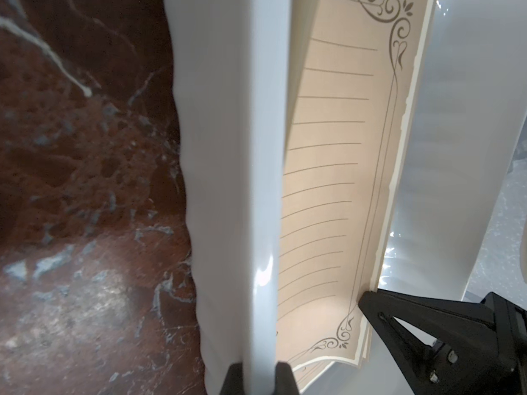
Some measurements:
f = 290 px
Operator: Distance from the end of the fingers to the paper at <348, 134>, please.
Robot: 13.6 cm.
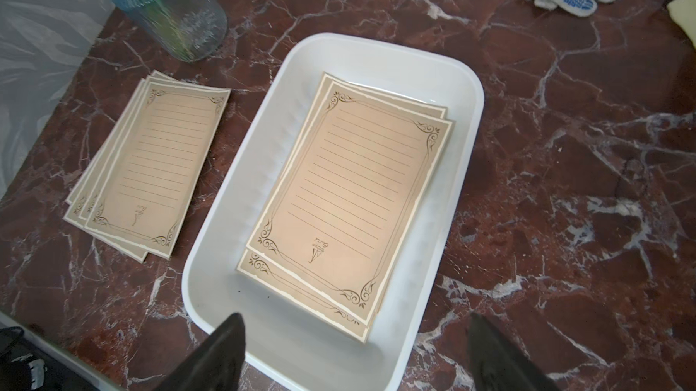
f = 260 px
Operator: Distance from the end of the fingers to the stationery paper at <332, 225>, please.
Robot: 24.4 cm.
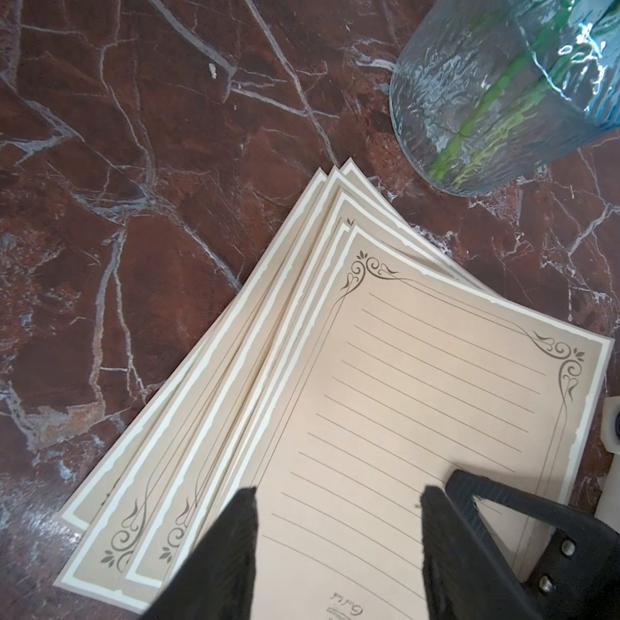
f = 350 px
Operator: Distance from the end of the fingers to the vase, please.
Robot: 19.8 cm.
